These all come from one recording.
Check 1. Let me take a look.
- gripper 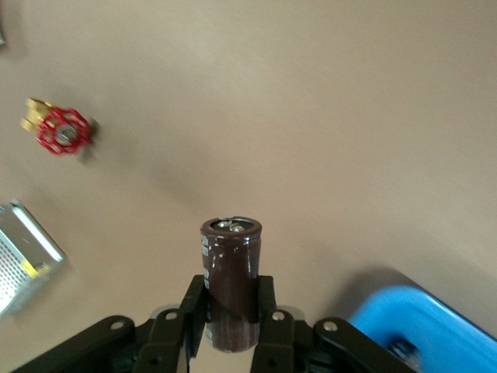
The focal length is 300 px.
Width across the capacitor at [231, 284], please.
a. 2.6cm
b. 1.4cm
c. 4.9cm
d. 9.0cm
a.

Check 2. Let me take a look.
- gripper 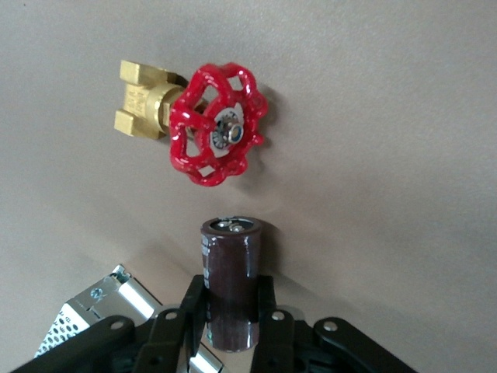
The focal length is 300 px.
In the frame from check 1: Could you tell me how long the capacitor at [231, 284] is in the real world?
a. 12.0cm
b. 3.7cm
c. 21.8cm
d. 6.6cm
d.

